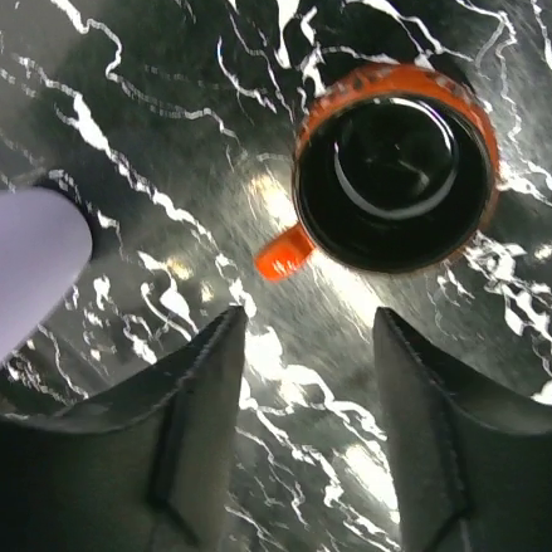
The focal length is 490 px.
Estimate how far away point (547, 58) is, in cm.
20.3
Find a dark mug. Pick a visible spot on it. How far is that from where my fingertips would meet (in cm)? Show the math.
Where the fingertips would meet: at (308, 320), depth ≈ 14.9 cm
Dark mug: at (397, 161), depth ≈ 22.3 cm
Ahead = object depth − fingertip depth = 22.3 − 14.9 = 7.4 cm
Right of the fingertips ≈ 4.0 cm
Down from the fingertips ≈ -6.2 cm
Distance = √(ahead² + right² + down²) = √(7.4² + 4.0² + (-6.2)²) = 10.4 cm
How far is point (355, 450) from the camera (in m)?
0.324
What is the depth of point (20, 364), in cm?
34.6
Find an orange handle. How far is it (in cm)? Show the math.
Position in the image: (282, 257)
Edge pixels: (274, 240), (296, 269)
Span in the image = √((296 − 274)² + (269 − 240)²) = 36 px
Actual span ≈ 1.5 cm
Distance = focal length × actual span ÷ span in the image = 490 × 1.5 ÷ 36 = 20.4 cm
